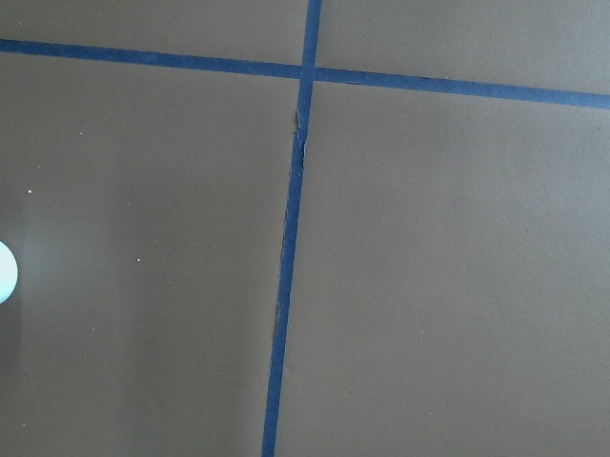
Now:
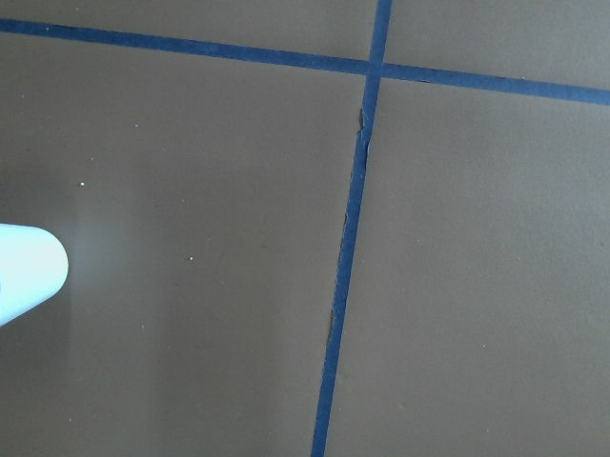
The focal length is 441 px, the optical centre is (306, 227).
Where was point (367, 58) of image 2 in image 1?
[300, 63]
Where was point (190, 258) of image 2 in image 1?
[137, 259]
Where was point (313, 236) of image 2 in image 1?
[255, 234]
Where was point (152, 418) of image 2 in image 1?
[105, 418]
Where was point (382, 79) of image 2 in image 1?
[315, 82]
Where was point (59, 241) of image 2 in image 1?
[8, 247]
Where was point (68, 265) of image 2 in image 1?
[17, 270]
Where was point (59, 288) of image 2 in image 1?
[9, 295]
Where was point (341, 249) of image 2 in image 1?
[283, 245]
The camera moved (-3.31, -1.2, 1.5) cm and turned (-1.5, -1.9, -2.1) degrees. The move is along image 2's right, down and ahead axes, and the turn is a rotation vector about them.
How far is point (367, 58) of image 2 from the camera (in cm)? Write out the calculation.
Match in image 1: (300, 63)
Lens distortion: small
Without the rotation = (300, 63) rotated by (1.5, 1.9, 2.1) degrees = (321, 50)
Parallax in x = 321 - 367 = -46 px
Pixels from centre = 321 - 306 = 15 px
Depth = (focal length * move right - pixels from centre * move ahead) / parallax = (441 * (-3.31) - 15 * 1.5) / (-46) = (-1459.71 - 22.5) / (-46) = -1482.21 / (-46) = 32.2 cm
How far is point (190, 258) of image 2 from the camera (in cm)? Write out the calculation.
Match in image 1: (137, 259)
Lens distortion: small
Without the rotation = (137, 259) rotated by (1.5, 1.9, 2.1) degrees = (153, 241)
Parallax in x = 153 - 190 = -37 px
Pixels from centre = 153 - 306 = -153 px
Depth = (focal length * move right - pixels from centre * move ahead) / parallax = (441 * (-3.31) - (-153) * 1.5) / (-37) = (-1459.71 - (-229.5)) / (-37) = -1230.21 / (-37) = 33.2 cm
